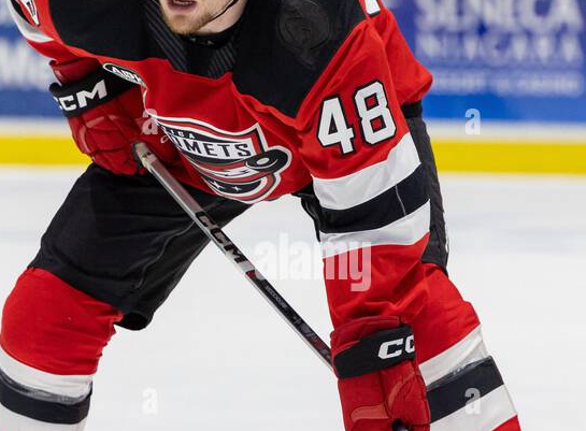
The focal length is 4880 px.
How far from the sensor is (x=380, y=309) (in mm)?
6264

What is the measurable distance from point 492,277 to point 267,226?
83.2 inches

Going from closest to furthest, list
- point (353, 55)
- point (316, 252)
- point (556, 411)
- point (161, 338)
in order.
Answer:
point (353, 55)
point (556, 411)
point (161, 338)
point (316, 252)

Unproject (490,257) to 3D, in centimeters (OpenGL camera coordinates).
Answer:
(57, -12, -1400)

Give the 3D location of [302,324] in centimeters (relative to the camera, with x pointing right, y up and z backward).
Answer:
(1, -15, -689)

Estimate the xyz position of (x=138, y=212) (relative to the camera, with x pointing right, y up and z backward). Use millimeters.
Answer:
(-215, 4, -6784)

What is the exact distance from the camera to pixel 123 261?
265 inches

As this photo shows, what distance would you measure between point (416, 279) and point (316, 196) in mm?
175

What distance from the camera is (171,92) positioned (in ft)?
20.9

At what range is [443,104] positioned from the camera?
58.7 ft

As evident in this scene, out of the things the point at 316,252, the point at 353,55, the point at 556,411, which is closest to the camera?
the point at 353,55

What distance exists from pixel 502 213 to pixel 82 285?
915 cm

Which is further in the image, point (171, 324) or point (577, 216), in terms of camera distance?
point (577, 216)

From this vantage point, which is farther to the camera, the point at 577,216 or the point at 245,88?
the point at 577,216

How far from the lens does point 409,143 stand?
6272 mm

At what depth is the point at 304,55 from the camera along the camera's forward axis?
20.0 ft

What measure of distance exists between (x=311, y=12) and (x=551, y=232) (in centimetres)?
886

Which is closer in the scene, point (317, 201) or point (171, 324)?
point (317, 201)

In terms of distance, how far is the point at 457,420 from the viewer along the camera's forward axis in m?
6.59

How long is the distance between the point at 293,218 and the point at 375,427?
9340mm

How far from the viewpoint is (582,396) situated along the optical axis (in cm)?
1034

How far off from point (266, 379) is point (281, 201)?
6000 mm

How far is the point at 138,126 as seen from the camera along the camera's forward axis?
6.84 meters
